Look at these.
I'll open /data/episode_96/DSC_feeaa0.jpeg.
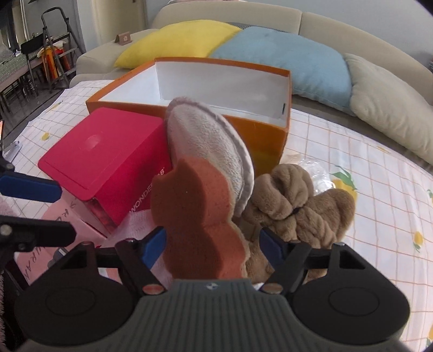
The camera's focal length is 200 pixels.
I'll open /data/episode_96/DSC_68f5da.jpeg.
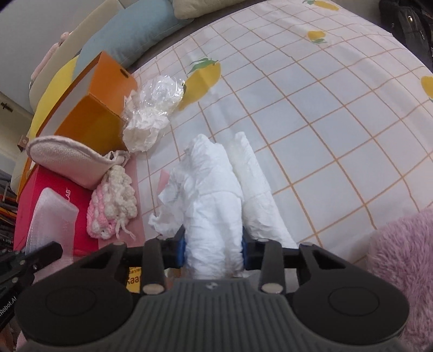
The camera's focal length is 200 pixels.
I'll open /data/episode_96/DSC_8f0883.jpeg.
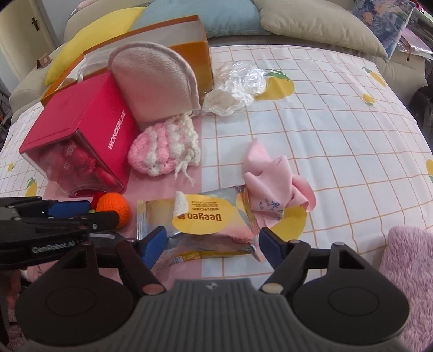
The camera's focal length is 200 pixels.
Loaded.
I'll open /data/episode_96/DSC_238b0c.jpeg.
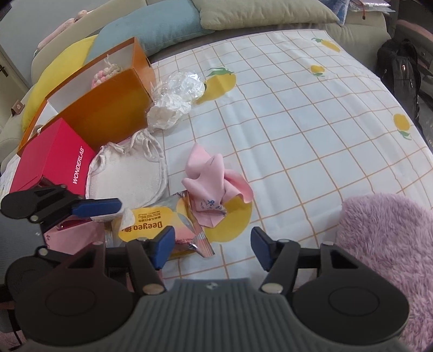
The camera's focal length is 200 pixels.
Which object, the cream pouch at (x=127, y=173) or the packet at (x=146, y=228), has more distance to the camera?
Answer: That would be the cream pouch.
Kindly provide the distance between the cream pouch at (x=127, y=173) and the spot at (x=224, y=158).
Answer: Somewhere around 5.7 inches.
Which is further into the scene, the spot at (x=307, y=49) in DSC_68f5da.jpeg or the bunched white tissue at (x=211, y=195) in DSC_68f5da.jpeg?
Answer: Probably the spot at (x=307, y=49) in DSC_68f5da.jpeg.
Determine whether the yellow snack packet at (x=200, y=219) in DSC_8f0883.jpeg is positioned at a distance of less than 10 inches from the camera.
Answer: yes
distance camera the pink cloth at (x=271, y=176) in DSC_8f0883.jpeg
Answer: Its depth is about 8.0 inches.
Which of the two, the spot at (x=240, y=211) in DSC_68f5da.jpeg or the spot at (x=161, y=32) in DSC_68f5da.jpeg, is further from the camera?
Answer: I think the spot at (x=161, y=32) in DSC_68f5da.jpeg.
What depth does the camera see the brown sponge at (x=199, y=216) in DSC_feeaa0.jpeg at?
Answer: Looks like 5.3 inches.
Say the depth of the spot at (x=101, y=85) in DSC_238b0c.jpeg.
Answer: I'd say 9.3 inches.
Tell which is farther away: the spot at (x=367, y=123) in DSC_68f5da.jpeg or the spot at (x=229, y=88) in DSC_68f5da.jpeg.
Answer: The spot at (x=229, y=88) in DSC_68f5da.jpeg is the farther one.
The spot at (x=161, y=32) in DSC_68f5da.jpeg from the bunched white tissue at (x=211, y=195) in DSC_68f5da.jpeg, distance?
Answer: Straight line: 20.2 inches.
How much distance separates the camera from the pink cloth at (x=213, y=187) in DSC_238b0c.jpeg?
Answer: The pink cloth at (x=213, y=187) in DSC_238b0c.jpeg sits about 8.2 inches away.
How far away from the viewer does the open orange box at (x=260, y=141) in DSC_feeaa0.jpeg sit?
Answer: I'd estimate 8.1 inches.
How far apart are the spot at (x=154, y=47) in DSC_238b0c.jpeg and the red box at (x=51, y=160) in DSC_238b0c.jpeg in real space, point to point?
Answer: Estimated: 18.4 inches.
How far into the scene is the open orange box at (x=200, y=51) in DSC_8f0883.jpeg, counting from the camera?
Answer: Looks like 8.9 inches.
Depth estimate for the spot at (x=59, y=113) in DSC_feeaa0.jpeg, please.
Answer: I'd say 18.8 inches.
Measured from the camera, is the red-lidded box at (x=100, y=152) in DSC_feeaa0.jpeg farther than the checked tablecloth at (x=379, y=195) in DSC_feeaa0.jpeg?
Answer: no
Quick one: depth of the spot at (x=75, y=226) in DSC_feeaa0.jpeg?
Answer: I'd estimate 9.5 inches.
